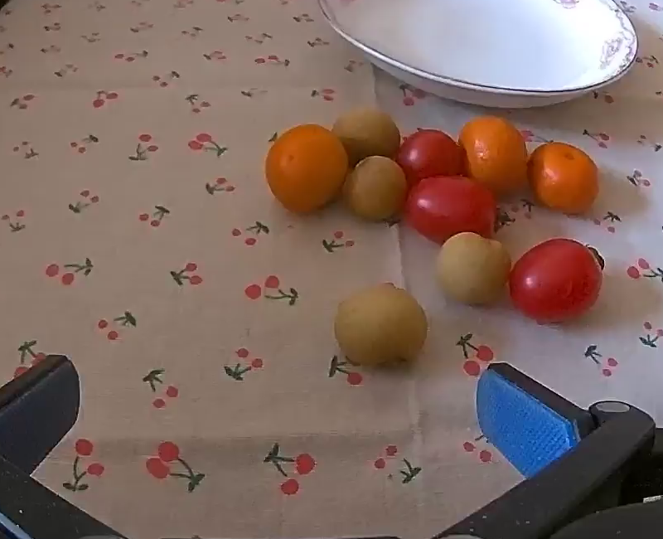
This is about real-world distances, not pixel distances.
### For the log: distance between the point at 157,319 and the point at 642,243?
approx 8.2 inches

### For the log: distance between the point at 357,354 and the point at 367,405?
approx 0.7 inches

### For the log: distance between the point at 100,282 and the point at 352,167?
approx 4.6 inches

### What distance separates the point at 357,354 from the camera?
The point at 357,354 sits about 8.1 inches away.

